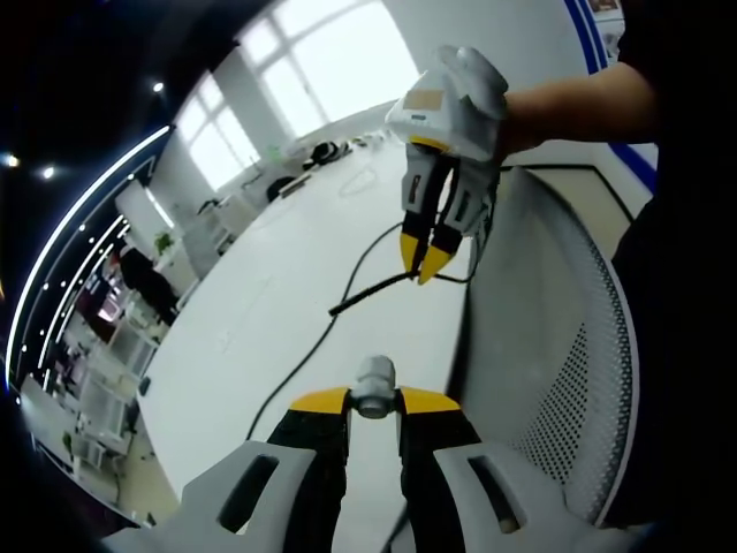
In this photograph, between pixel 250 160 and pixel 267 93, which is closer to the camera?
pixel 267 93

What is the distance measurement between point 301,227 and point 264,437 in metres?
0.729

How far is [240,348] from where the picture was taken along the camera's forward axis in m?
0.542

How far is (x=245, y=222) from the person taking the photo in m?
3.055

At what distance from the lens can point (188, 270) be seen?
2.484 meters

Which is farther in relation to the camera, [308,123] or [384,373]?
[308,123]

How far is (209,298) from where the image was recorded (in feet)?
2.740

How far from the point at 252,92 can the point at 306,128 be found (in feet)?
3.112

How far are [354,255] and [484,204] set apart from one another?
46.0cm

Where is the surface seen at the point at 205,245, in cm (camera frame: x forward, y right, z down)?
(124.3, -103.3, -20.2)

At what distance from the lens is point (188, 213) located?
4.088m

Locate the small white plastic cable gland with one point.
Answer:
[374, 386]

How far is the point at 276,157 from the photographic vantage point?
8.795 ft

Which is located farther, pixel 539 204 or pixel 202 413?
pixel 202 413

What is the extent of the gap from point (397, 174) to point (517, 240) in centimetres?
73.9

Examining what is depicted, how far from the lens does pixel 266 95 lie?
6.786 feet

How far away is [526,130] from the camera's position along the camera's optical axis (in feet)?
0.489

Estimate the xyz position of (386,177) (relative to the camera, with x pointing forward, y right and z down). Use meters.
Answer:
(0.901, 0.055, -0.395)
